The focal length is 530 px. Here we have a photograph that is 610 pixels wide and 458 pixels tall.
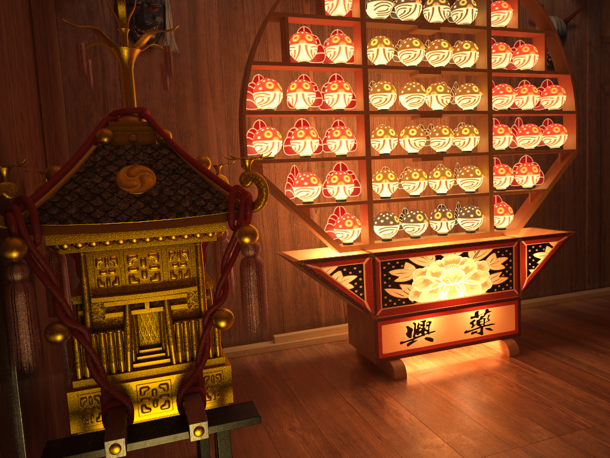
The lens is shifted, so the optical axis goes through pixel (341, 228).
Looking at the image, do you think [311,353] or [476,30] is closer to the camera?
[476,30]

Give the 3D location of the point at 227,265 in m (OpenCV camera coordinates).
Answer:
(-0.28, 0.09, 1.28)

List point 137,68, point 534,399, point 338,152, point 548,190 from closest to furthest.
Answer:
point 534,399, point 338,152, point 137,68, point 548,190

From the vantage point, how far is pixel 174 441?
1.17 meters

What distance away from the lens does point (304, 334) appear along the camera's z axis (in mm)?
3125

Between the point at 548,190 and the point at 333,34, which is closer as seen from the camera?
the point at 333,34

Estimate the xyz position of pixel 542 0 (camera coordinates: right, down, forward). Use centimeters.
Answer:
(140, -159, 367)

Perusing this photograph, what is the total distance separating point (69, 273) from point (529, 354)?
91.0 inches

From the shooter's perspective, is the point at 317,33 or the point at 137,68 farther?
the point at 317,33

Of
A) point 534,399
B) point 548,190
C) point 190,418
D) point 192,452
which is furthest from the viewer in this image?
point 548,190

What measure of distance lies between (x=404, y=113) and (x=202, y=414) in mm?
1901

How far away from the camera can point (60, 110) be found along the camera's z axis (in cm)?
249

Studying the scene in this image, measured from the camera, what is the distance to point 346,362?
282 cm

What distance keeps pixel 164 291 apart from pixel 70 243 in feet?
0.79

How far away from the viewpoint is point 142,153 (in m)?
1.32

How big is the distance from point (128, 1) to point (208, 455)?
2196 millimetres

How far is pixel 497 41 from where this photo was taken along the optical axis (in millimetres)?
3560

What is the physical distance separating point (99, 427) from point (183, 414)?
0.65 feet

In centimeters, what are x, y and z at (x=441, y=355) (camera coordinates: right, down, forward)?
(54, 69, 287)

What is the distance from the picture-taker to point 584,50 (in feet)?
12.6

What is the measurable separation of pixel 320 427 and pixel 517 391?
3.00ft

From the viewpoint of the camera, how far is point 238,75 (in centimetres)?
296

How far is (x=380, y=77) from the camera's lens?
3276 mm
